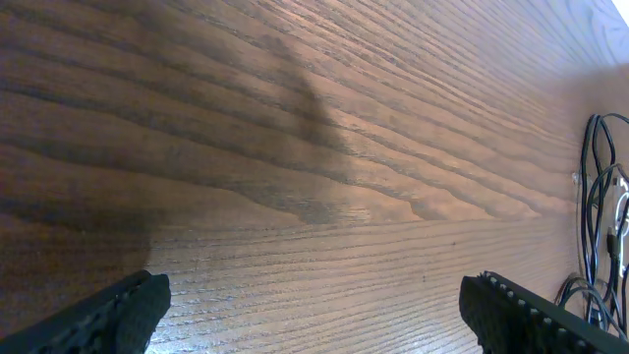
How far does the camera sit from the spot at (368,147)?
17.2 cm
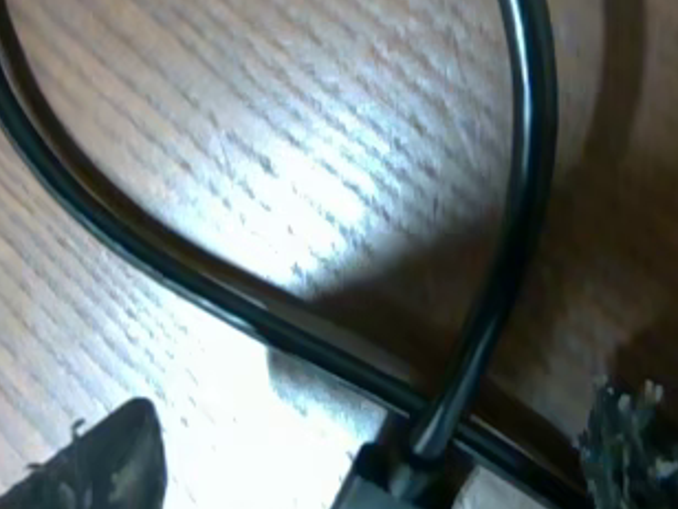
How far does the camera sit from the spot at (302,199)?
10.1 cm
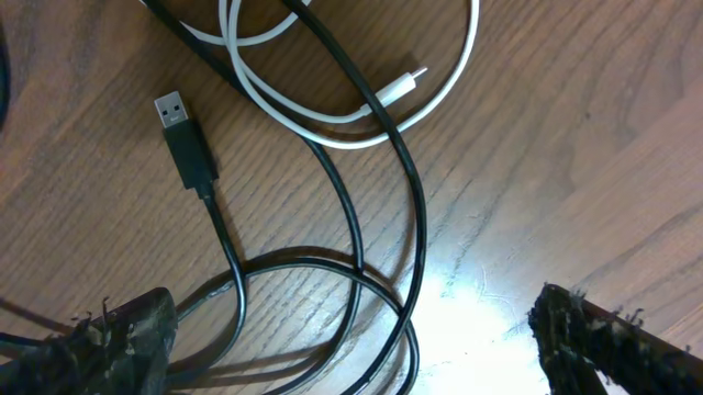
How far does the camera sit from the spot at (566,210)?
16.9 cm
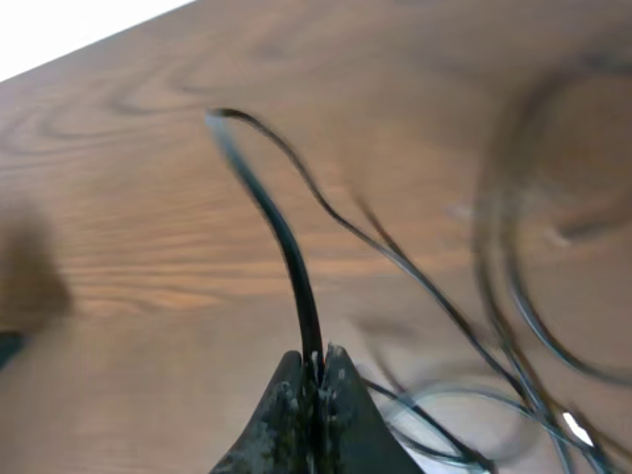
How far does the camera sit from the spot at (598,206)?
29.7 cm
